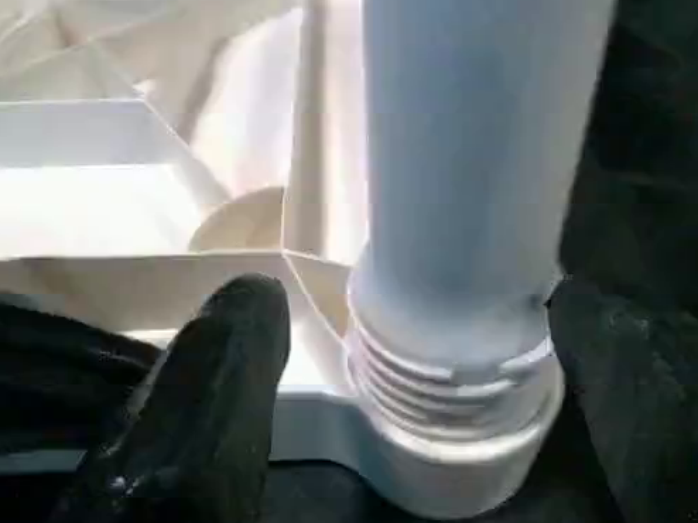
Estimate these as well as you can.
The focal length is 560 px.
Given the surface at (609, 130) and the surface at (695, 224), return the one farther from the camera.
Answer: The surface at (609, 130)
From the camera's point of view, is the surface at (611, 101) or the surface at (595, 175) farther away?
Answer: The surface at (611, 101)
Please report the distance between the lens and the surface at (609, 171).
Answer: Approximately 23.0 cm
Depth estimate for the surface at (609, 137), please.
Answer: Approximately 25.3 cm
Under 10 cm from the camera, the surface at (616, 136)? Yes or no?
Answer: No
